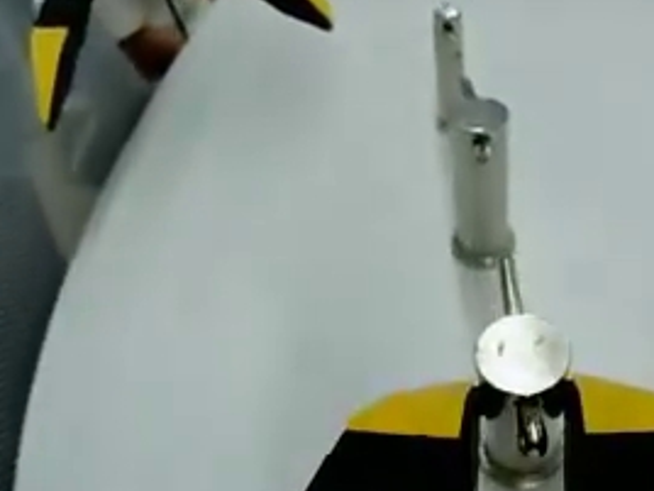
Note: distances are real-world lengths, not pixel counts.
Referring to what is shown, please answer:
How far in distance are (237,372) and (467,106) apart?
0.125m

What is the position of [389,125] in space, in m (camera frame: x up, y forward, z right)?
(0.063, 0.268, 0.032)

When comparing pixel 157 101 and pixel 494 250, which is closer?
pixel 494 250

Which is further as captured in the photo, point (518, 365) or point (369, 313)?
point (369, 313)

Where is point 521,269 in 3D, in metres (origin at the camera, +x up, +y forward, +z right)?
(-0.010, 0.187, 0.073)

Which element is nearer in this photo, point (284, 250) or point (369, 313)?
point (369, 313)

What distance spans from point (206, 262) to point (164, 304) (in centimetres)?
2.7

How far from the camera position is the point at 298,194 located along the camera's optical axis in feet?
0.808

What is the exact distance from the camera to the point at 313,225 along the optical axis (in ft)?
0.755

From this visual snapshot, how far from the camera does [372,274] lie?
204 mm

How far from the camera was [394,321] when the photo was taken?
7.37 inches

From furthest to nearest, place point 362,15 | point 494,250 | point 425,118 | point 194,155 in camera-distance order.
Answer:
point 362,15
point 194,155
point 425,118
point 494,250

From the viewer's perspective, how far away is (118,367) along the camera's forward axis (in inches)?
7.94

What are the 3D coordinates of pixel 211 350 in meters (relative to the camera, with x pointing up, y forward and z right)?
(-0.041, 0.197, -0.047)

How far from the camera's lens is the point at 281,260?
8.69 inches

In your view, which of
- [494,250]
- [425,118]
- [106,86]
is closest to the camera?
[494,250]

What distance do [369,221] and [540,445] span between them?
13.0 cm

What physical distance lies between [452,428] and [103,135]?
12.16 inches

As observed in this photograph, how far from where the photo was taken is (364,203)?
9.12 inches

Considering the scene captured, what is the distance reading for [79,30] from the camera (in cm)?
23.3

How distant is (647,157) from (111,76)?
34.9cm

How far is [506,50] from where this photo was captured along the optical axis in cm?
29.9

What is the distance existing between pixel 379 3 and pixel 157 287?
11.39 inches
